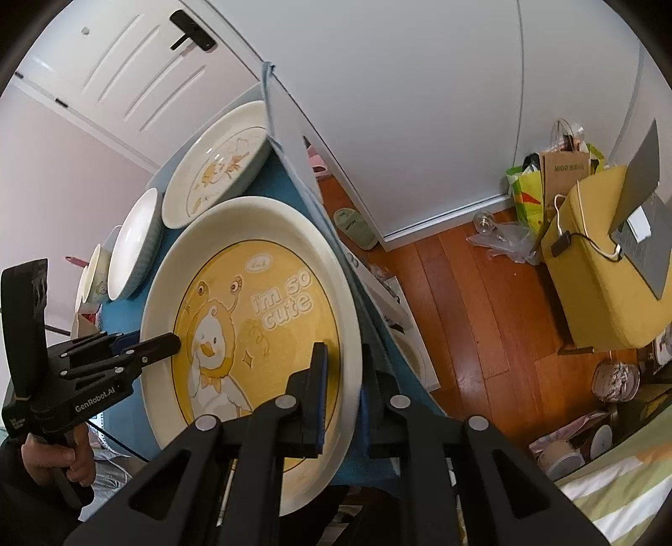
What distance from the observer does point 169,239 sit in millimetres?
258

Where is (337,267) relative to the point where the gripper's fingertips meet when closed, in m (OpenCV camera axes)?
(0.000, -0.046, -0.024)

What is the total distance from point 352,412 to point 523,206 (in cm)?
80.9

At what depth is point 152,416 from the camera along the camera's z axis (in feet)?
0.476

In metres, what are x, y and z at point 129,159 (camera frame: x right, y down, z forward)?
(-1.047, -0.670, 0.892)

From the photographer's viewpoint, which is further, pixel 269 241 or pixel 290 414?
pixel 269 241

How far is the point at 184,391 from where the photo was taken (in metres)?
0.164

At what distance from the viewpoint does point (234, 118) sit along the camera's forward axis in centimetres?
22.2

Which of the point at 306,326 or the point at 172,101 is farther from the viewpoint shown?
the point at 172,101

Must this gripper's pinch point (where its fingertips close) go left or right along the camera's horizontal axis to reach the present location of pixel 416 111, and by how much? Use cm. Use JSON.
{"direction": "right", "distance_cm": 15.9}

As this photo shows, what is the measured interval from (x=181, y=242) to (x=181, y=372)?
100 mm

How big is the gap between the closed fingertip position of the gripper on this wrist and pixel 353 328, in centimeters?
4.0

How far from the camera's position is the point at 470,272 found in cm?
77.8

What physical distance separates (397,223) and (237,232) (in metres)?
0.703

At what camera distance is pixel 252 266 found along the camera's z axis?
0.512 ft

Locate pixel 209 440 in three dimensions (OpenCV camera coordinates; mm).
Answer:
(-35, 42, 57)

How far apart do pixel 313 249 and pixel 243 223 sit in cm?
6.6

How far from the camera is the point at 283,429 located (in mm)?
67

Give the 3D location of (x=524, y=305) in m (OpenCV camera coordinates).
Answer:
(0.614, 0.047, 0.675)

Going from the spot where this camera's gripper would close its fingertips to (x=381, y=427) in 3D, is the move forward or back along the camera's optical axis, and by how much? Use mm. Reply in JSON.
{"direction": "back", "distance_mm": 61}

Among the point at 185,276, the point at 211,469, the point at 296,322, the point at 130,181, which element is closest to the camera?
the point at 211,469

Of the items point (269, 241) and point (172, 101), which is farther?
point (172, 101)

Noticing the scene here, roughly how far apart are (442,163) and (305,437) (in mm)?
683

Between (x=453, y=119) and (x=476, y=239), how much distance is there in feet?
1.573

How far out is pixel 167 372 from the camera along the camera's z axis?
17.0cm

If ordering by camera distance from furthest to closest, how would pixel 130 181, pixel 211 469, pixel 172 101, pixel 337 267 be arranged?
pixel 130 181, pixel 172 101, pixel 337 267, pixel 211 469

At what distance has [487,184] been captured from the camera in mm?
680
